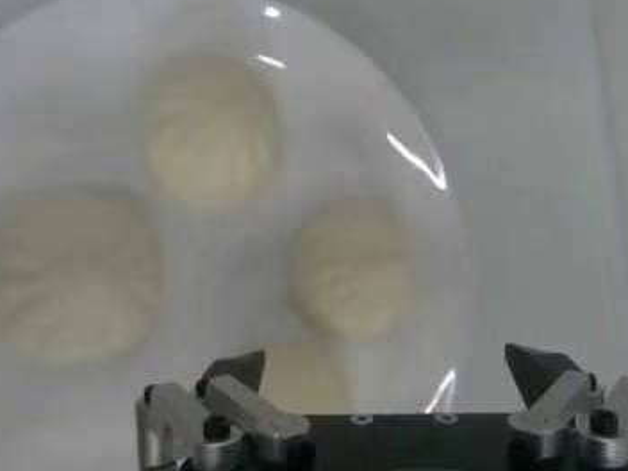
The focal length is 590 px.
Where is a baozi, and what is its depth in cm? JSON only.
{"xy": [354, 264], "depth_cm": 36.2}
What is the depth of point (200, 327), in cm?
30.9
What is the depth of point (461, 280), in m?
0.392
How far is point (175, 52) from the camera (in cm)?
31.1
